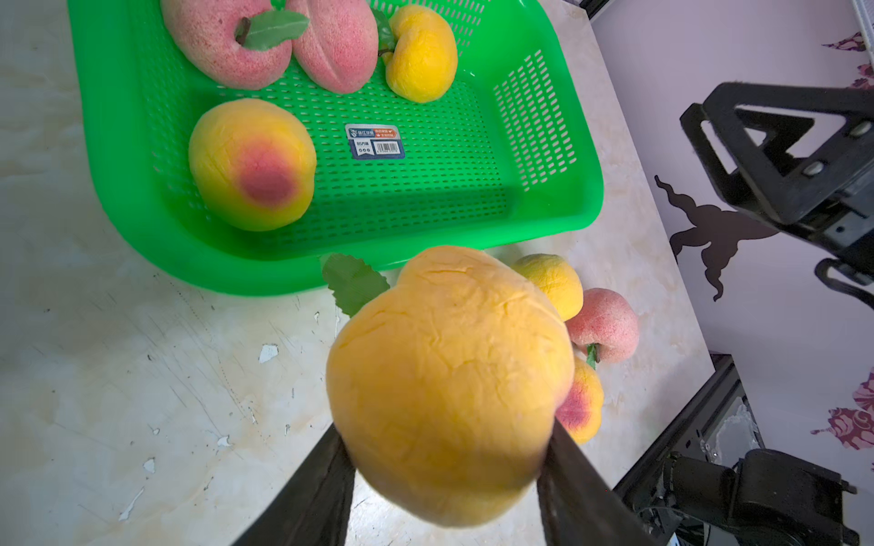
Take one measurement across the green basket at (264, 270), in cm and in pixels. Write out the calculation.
Real size ~ 37.1 cm
Edges: (87, 148), (595, 148)
Apparent size = 595 - 87 = 508 px
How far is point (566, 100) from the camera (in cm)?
32.2
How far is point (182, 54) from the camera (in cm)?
21.8
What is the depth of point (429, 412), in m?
0.068
